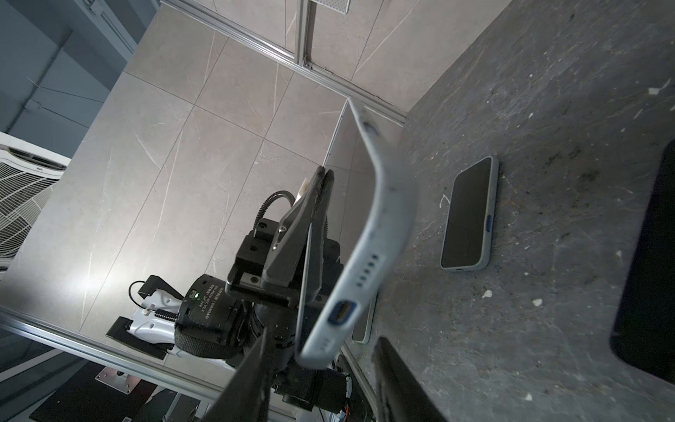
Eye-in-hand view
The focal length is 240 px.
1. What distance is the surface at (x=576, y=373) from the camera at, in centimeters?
16.8 centimeters.
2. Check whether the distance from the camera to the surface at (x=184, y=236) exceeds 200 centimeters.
No.
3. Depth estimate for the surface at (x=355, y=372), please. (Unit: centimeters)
46.7 centimeters.
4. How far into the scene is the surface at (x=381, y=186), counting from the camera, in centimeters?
5.1 centimeters.
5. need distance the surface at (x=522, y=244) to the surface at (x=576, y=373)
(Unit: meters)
0.109 meters.
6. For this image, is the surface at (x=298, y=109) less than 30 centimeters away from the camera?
No.
